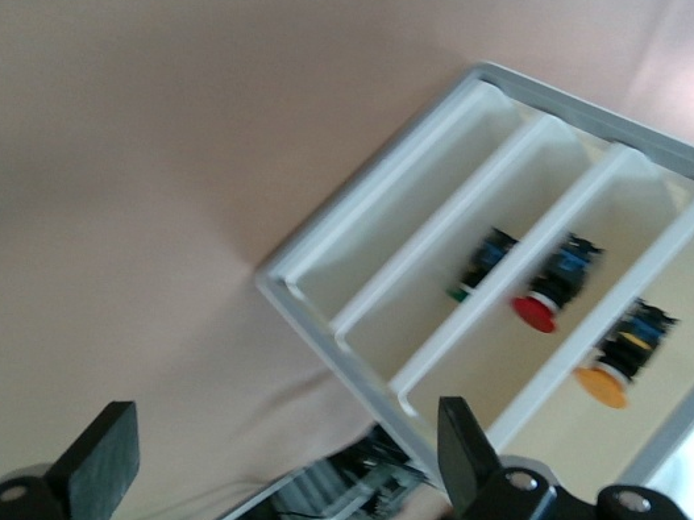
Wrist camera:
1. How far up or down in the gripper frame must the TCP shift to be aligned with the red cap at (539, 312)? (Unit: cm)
Down 3.0 centimetres
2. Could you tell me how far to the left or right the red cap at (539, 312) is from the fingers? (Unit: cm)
Right 17.6 centimetres
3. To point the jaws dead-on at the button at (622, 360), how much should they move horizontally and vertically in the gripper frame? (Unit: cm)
Right 22.7 centimetres; down 5.9 centimetres
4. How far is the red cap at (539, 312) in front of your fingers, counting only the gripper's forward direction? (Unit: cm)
22.4 centimetres
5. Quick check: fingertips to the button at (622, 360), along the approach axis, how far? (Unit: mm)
199 millimetres
